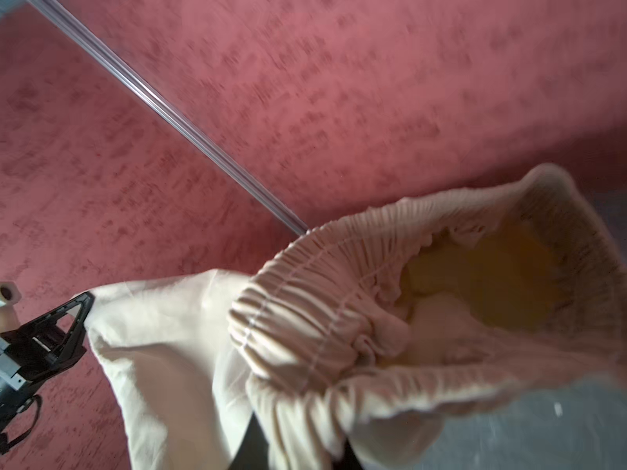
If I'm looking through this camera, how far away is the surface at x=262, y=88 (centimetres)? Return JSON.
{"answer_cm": 52.6}

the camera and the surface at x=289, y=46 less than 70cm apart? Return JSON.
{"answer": true}

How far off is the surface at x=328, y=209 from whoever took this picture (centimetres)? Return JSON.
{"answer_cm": 81.8}

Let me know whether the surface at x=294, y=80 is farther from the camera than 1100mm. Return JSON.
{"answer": false}

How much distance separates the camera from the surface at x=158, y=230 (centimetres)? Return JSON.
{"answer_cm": 71.1}

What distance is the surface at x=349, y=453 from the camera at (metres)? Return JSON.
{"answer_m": 0.065}

